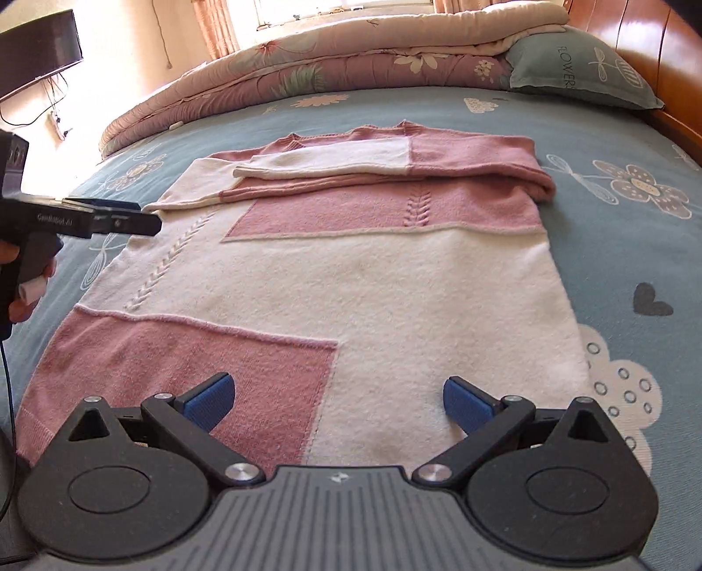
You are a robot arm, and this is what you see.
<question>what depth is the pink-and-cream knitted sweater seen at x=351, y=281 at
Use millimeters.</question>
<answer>Approximately 219 mm.</answer>
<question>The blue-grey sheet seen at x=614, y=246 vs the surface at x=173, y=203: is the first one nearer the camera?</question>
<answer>yes</answer>
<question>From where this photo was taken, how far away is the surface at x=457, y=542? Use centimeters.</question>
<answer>Depth: 3.9 cm.</answer>
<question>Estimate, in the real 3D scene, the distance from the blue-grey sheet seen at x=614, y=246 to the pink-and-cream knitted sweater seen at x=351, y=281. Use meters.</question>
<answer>Approximately 0.228 m.</answer>
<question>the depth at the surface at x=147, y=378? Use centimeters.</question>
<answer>Looks like 19.1 cm.</answer>
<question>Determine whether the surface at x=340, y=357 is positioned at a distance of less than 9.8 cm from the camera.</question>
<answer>no</answer>
